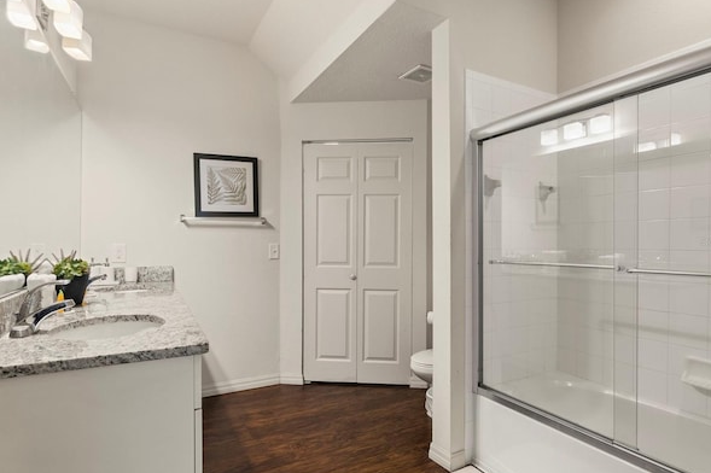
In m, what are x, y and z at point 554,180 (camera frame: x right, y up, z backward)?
(1.01, 0.28, -2.08)

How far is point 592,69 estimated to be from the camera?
2408 millimetres

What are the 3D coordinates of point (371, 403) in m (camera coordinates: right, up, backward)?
(0.11, -1.16, -2.81)

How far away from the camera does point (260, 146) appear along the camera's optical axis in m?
3.21

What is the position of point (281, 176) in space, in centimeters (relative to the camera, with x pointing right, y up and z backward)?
(-59, 48, -328)

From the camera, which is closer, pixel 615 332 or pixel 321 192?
pixel 615 332

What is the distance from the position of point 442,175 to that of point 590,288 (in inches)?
36.5

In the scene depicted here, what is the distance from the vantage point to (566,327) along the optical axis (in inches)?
84.8

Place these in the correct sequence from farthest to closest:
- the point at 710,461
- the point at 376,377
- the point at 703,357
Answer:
the point at 376,377 → the point at 703,357 → the point at 710,461

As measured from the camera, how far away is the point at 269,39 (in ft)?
9.54

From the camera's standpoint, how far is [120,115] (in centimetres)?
277

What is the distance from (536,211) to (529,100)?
70 cm

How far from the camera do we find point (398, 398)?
9.53 feet

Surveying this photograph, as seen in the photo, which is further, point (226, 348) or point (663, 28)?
point (226, 348)

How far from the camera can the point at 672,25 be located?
81.0 inches

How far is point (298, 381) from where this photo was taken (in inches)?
127

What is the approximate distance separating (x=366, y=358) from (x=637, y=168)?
2234 millimetres

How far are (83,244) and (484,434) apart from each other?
2.65m

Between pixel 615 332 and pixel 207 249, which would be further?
pixel 207 249

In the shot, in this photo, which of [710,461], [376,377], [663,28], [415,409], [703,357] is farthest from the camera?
[376,377]

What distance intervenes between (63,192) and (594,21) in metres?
3.15

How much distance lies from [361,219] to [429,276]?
0.70 meters

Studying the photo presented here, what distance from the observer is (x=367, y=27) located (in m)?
2.10
